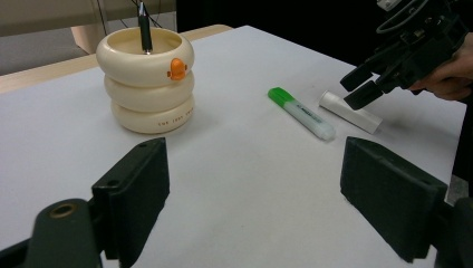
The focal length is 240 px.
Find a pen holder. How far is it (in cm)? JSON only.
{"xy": [148, 80], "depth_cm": 24.3}
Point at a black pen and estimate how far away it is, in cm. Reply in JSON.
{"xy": [143, 19], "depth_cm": 27.0}
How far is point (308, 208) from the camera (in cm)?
23.9
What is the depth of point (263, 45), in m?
0.556
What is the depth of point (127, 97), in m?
0.256
